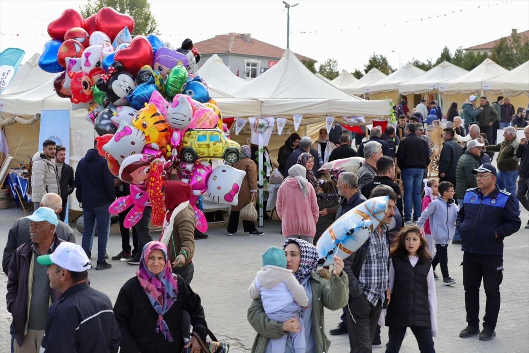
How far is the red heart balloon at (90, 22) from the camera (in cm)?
824.2
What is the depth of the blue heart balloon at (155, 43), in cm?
781.6
